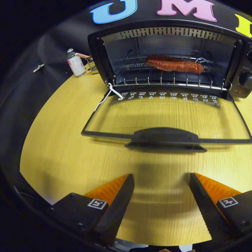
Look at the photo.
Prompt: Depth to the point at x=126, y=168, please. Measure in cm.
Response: Approximately 17.6 centimeters.

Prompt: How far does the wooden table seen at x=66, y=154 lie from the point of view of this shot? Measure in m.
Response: It's 0.238 meters away.

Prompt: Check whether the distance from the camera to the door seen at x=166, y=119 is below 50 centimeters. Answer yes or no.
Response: Yes

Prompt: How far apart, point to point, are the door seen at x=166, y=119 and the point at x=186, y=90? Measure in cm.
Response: It's about 8.8 centimeters.

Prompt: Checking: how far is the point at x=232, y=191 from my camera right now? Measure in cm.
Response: Roughly 5.4 centimeters.

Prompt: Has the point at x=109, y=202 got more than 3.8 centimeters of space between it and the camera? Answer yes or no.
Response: Yes

